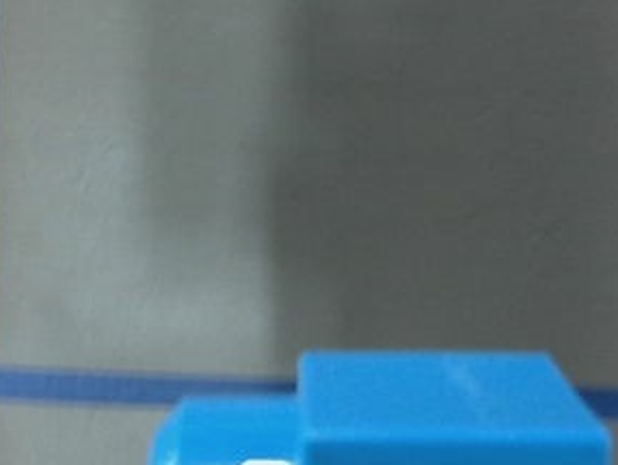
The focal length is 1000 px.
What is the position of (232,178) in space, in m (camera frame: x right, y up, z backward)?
(-0.022, 0.016, -0.290)

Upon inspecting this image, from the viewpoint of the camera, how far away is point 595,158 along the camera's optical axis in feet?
0.96

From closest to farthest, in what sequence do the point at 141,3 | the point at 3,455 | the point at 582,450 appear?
the point at 582,450 → the point at 141,3 → the point at 3,455

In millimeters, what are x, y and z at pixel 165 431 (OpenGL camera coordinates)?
(-20, -27, -139)

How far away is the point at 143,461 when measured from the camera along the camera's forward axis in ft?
0.99

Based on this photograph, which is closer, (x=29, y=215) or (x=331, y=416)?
(x=331, y=416)

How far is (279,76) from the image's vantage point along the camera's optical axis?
28.6cm

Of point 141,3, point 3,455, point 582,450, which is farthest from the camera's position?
point 3,455

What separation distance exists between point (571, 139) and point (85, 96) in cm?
14.1

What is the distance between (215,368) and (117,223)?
0.170 ft

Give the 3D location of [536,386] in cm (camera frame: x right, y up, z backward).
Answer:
(3.1, -2.1, -13.7)

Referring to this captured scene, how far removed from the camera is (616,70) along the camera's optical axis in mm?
288

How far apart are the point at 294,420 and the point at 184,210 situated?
16.3cm

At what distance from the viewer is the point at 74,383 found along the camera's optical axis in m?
0.30

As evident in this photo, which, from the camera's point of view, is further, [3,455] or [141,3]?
[3,455]

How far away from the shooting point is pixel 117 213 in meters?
0.29

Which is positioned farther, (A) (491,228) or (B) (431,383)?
(A) (491,228)

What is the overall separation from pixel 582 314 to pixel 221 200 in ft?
0.37

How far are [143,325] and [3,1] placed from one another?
102 millimetres

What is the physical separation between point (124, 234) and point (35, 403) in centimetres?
5.7

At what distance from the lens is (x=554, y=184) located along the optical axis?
0.29 metres

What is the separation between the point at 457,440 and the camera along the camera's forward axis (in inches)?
4.87

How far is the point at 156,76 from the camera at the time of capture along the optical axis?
285 mm
